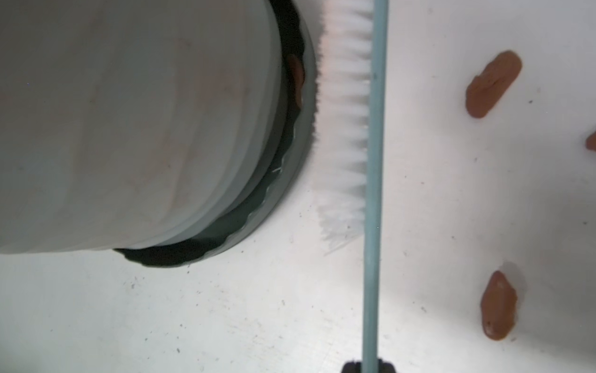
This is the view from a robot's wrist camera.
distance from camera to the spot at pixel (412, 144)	17.9 cm
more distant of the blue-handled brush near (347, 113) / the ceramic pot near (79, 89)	The ceramic pot
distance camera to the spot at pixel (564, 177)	13.6 cm
